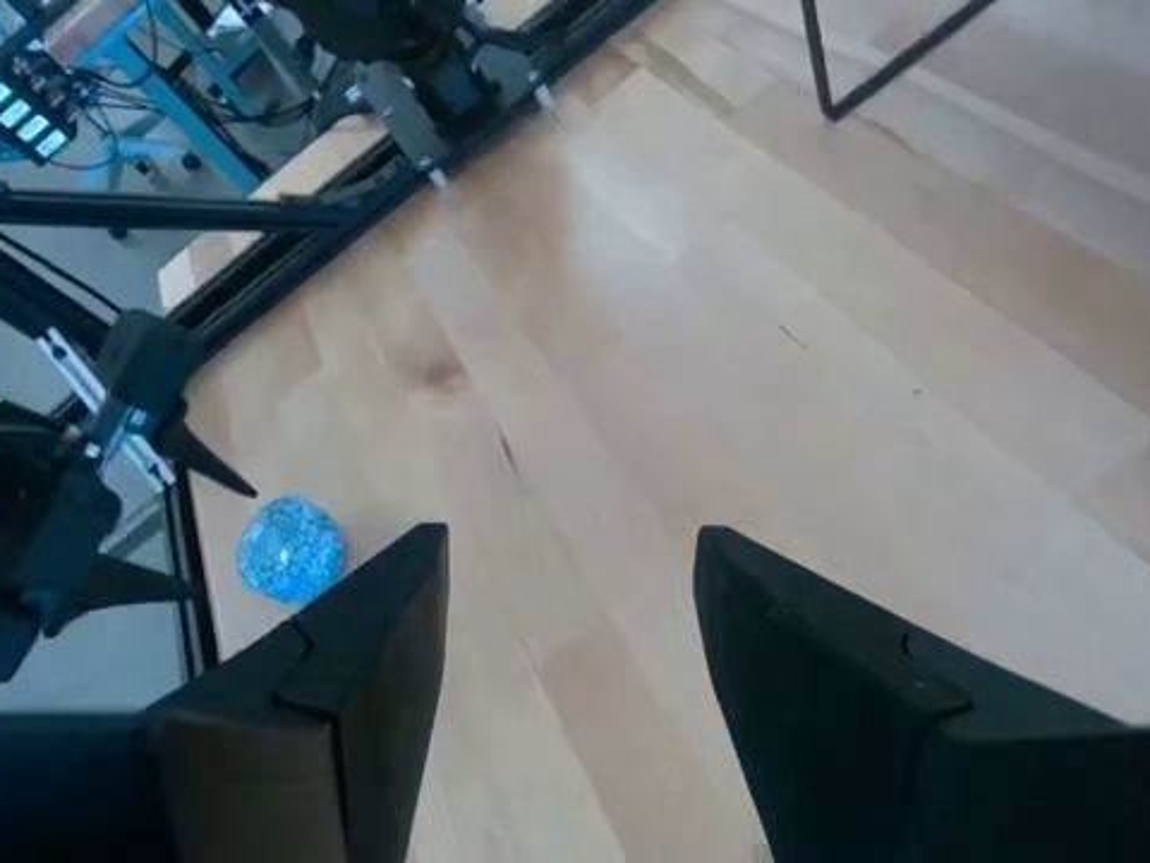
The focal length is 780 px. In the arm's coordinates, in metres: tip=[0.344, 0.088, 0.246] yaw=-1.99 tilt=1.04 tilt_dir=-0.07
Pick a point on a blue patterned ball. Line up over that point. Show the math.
Blue patterned ball: at (295, 542)
Spot straight below the gripper: (871, 803)
Gap right in the picture ~ -0.277 m
Gap up in the picture ~ 0.152 m
Picture right, in the arm's axes = (cos(yaw), sin(yaw)) = (cos(-1.99), sin(-1.99)) = (-0.407, -0.913)
Picture up, in the arm's axes = (-sin(yaw), cos(yaw)) = (0.913, -0.407)
Move = gap right * picture right + gap up * picture up = -0.277 * (-0.407, -0.913) + 0.152 * (0.913, -0.407) = (0.252, 0.191) m
Goal = tip + move = (0.344, 0.088) + (0.252, 0.191) = (0.596, 0.279) m
Length of the move = sqrt(0.252**2 + 0.191**2) = 0.316 m
Already lined up (within 0.02 m)? 0.316 >= 0.02, so no
